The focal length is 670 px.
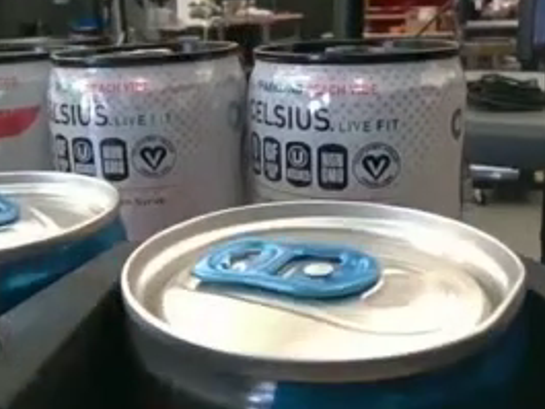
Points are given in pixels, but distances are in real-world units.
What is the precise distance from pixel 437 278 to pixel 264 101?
86mm

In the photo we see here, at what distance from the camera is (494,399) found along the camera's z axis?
0.256 ft

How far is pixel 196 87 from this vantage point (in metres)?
0.166

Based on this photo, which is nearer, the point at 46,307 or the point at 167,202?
the point at 46,307

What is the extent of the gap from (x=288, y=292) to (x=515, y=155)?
2.779 feet

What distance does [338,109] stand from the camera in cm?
15.4

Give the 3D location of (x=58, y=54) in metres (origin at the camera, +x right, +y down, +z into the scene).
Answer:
(-0.056, -0.039, 0.169)

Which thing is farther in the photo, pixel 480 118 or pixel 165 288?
pixel 480 118

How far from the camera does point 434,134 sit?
0.532ft

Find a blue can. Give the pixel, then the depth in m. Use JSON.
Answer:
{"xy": [325, 274], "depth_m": 0.089}

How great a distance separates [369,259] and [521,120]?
2.899ft

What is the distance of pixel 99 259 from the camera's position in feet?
0.319

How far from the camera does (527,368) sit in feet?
0.291

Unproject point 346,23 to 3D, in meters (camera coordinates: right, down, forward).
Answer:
(0.115, -0.283, 1.025)

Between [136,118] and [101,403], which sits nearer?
[101,403]

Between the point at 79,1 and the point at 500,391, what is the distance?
4435mm

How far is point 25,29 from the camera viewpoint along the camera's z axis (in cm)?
404.0

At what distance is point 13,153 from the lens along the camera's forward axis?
0.187 m
